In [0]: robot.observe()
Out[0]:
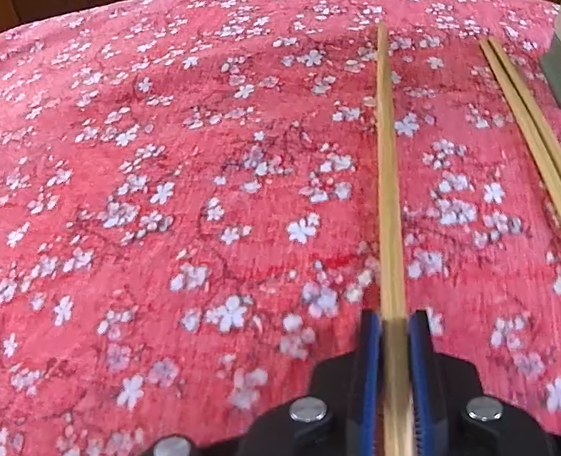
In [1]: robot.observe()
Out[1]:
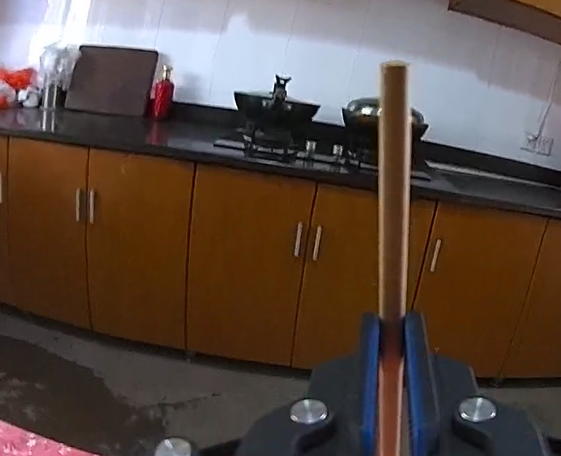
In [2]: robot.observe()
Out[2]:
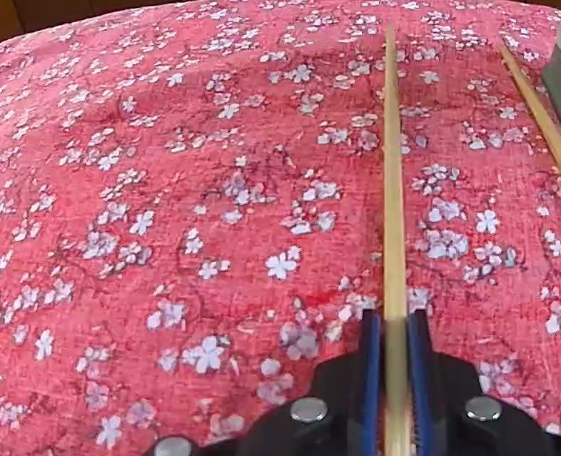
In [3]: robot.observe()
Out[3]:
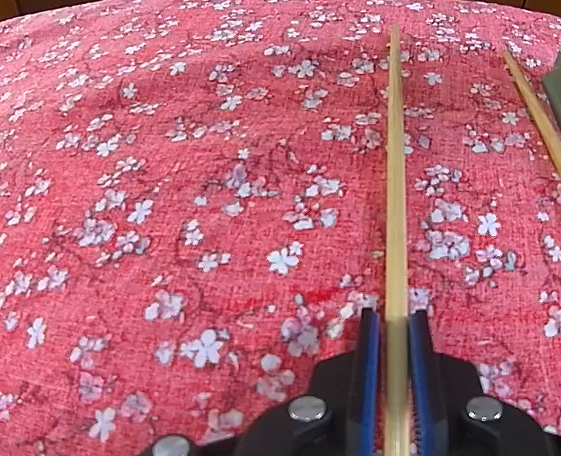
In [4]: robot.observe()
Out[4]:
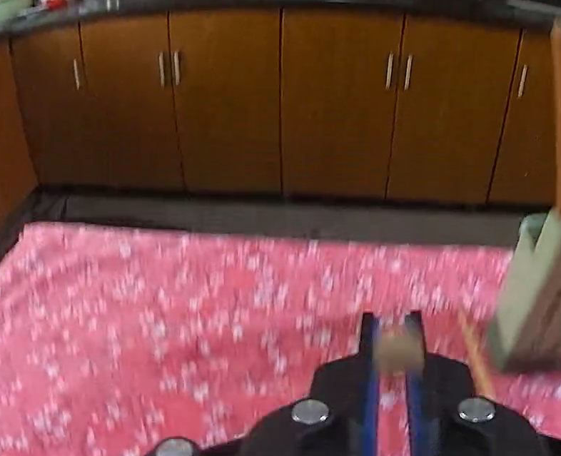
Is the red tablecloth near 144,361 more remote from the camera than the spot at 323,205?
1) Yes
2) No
2

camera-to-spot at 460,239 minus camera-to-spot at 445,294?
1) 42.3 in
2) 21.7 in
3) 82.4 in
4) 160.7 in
1

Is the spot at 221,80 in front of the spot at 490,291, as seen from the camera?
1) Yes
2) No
2

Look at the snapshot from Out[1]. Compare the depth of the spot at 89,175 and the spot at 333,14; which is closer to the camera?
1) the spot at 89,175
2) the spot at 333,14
1

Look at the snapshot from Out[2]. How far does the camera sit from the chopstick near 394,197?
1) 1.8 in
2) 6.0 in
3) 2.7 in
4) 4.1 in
2

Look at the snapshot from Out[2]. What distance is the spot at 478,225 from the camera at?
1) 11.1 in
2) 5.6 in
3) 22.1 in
2

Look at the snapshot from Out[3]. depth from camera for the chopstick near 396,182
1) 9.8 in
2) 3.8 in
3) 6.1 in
3

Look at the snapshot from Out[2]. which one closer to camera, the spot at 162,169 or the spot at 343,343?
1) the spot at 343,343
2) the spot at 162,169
1

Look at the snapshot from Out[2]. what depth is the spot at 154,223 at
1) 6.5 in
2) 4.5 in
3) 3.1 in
1

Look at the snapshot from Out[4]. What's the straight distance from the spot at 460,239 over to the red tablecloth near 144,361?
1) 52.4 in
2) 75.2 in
1

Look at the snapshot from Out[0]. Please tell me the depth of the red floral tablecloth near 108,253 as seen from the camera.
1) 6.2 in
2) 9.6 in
1

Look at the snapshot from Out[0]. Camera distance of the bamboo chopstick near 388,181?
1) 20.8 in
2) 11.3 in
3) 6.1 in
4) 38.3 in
3

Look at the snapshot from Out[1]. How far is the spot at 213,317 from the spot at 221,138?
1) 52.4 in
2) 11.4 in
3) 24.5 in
3

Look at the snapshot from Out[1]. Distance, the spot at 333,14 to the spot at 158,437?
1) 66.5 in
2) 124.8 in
1

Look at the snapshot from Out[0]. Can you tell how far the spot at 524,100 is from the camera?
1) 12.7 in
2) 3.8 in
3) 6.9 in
3

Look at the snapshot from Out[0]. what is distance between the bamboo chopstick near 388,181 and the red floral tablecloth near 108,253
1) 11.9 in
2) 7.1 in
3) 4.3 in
3

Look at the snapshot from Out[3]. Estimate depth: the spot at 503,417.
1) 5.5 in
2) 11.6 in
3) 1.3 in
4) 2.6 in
4

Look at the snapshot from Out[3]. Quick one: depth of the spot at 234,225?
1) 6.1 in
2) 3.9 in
1

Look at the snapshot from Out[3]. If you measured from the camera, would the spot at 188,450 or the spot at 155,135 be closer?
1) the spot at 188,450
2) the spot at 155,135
1

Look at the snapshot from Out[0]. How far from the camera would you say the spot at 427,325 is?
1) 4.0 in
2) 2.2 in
1

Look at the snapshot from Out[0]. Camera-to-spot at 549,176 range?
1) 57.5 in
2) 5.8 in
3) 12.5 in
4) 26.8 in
2

